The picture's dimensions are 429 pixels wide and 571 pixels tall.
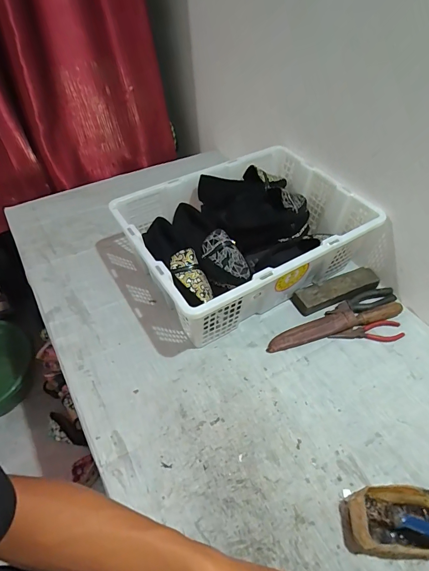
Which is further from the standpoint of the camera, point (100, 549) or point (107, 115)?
point (107, 115)

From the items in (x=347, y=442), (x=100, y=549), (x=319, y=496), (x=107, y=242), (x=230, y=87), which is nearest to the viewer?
(x=100, y=549)

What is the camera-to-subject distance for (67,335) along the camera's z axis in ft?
2.281

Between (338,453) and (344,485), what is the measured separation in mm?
46

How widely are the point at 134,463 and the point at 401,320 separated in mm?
590

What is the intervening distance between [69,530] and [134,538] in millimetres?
60

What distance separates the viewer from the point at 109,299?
75.1 centimetres

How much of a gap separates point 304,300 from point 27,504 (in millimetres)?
576

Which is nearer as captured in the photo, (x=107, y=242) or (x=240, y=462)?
(x=240, y=462)

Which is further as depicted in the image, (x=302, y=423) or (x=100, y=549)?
(x=302, y=423)

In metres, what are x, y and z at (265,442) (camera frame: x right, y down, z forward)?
(0.084, 0.260, 0.570)

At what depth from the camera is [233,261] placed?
67.3cm

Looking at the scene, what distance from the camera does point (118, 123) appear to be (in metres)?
1.084

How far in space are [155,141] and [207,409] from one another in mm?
905

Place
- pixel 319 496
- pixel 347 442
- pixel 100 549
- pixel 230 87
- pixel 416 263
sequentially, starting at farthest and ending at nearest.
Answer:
pixel 230 87
pixel 416 263
pixel 347 442
pixel 319 496
pixel 100 549

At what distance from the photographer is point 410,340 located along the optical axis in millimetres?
701

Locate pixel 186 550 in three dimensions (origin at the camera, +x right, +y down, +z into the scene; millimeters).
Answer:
(-26, 252, 328)

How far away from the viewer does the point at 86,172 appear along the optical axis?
1187 mm

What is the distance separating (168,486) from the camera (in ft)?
1.728

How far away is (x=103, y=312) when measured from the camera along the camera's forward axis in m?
0.733

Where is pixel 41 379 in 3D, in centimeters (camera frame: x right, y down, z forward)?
(-64.3, 35.0, 127.9)

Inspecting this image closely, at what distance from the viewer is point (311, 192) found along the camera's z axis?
837mm

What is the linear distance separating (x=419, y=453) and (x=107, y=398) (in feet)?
1.735
